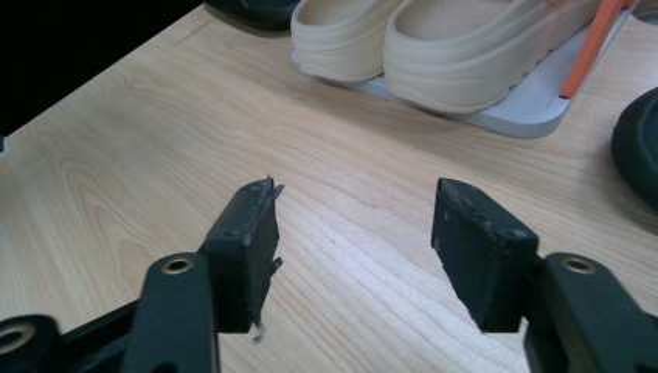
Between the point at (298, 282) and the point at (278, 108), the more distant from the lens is the point at (278, 108).
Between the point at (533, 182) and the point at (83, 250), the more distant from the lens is the point at (83, 250).
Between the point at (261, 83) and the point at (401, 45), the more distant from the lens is the point at (261, 83).
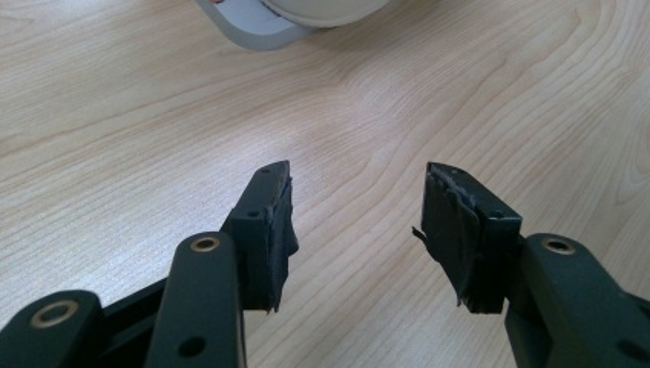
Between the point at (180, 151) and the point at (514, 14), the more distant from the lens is the point at (514, 14).
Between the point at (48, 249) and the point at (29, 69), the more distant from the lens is the point at (29, 69).
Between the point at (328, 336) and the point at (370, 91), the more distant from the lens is the point at (370, 91).
